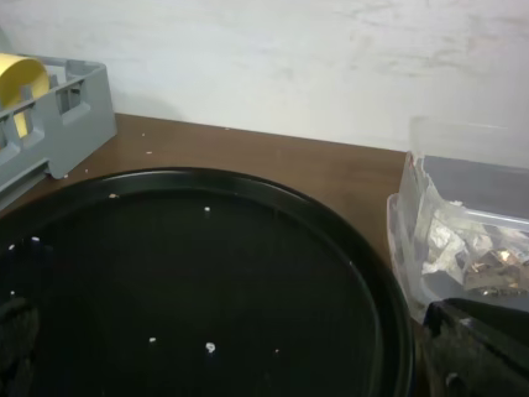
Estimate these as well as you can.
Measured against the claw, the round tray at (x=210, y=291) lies left.
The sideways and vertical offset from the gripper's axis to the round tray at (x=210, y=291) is 1.5 cm to the left and 15.4 cm down.
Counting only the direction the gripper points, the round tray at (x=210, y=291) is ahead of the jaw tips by 18.7 cm.
